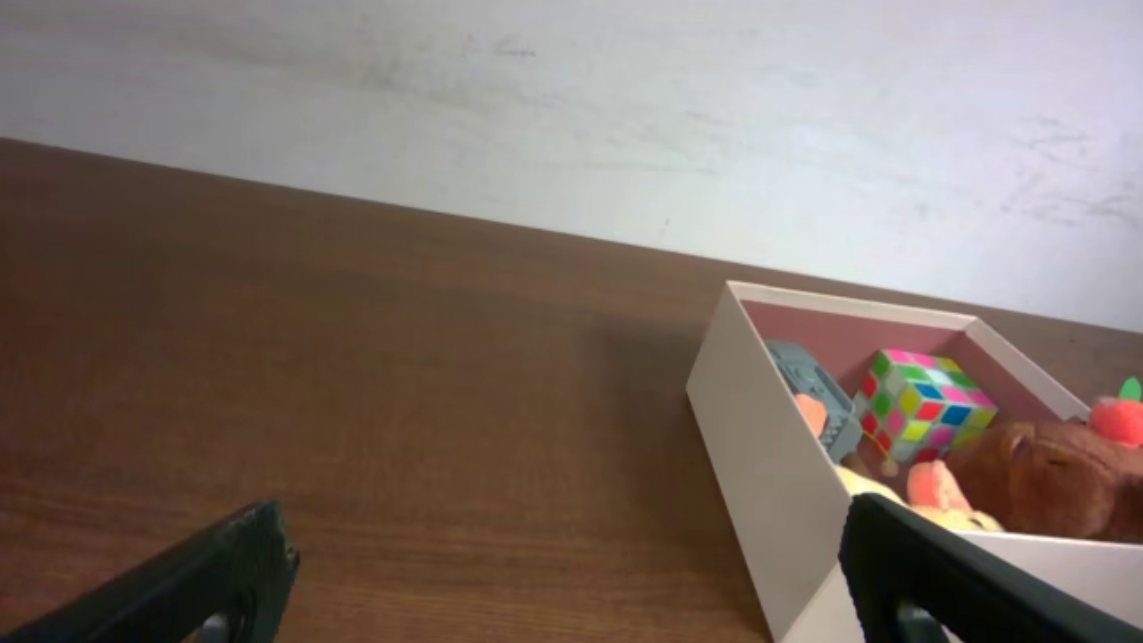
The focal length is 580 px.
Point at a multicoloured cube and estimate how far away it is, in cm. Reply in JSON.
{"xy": [922, 408], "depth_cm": 37.2}
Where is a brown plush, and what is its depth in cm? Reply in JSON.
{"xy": [1045, 474], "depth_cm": 26.9}
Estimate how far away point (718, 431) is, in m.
0.360
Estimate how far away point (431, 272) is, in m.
0.498
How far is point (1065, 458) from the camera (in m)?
0.265
